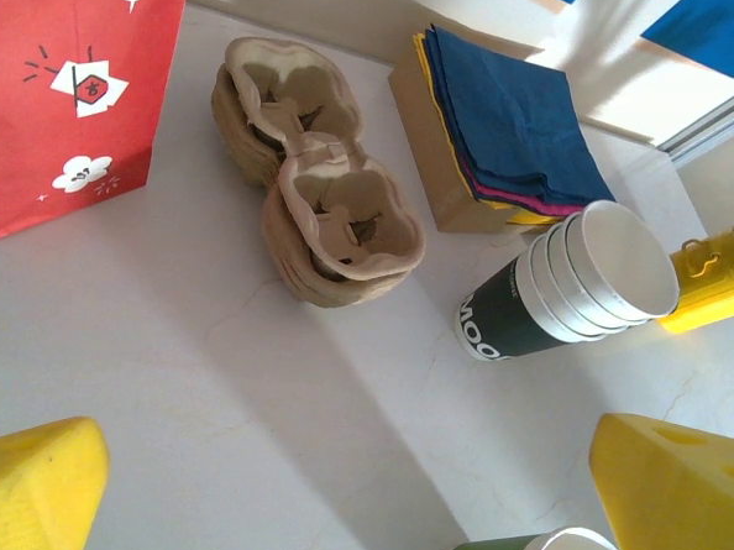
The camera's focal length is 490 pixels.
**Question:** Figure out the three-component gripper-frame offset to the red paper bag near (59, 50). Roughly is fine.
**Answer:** Left 128 millimetres, up 63 millimetres and forward 165 millimetres.

